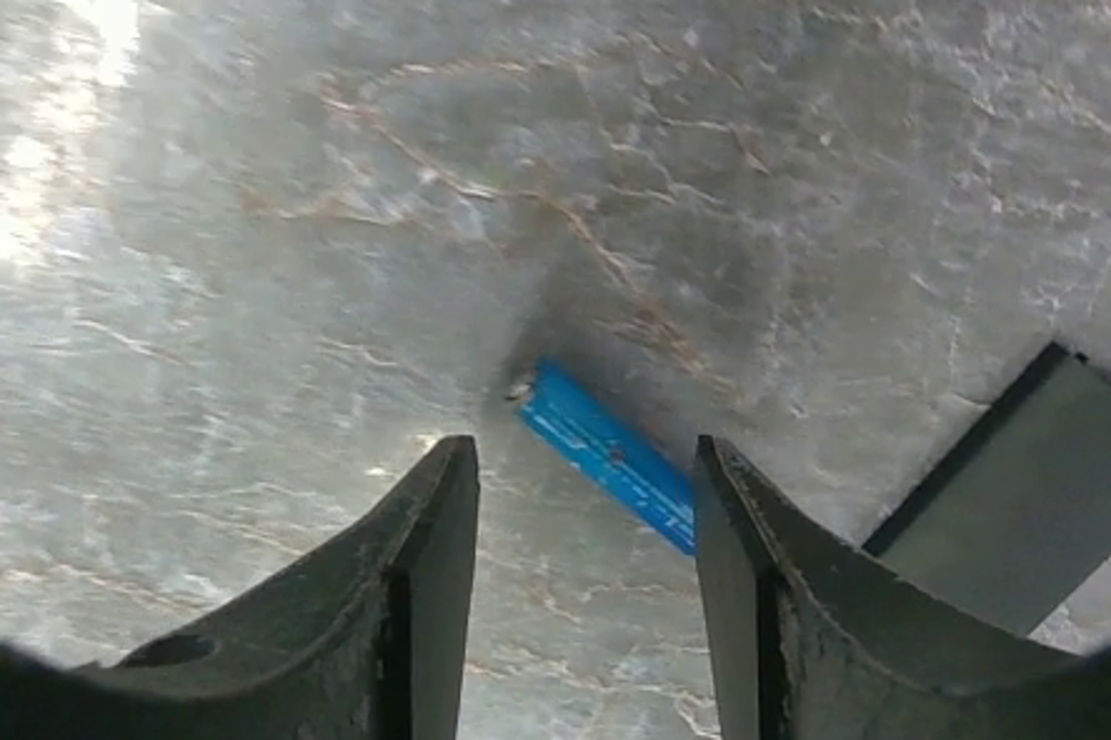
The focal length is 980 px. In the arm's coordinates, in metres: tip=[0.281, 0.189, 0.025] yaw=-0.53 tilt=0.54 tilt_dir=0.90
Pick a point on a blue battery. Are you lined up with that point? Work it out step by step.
Blue battery: at (564, 416)
Spot straight below the gripper: (577, 437)
Gap right in the image ≈ -0.002 m
Gap up in the image ≈ 0.003 m
Image right, in the arm's axes = (cos(yaw), sin(yaw)) = (cos(-0.53), sin(-0.53)) = (0.863, -0.506)
Image up, in the arm's axes = (-sin(yaw), cos(yaw)) = (0.506, 0.863)
Move = gap right × image right + gap up × image up = -0.002 × (0.863, -0.506) + 0.003 × (0.506, 0.863) = (0.000, 0.004) m
Target = tip + move = (0.281, 0.189) + (0.000, 0.004) = (0.281, 0.193) m
Length of the move = √(0.000² + 0.004²) = 0.004 m
Lined up (within 0.02 m)? 0.004 < 0.02, so yes
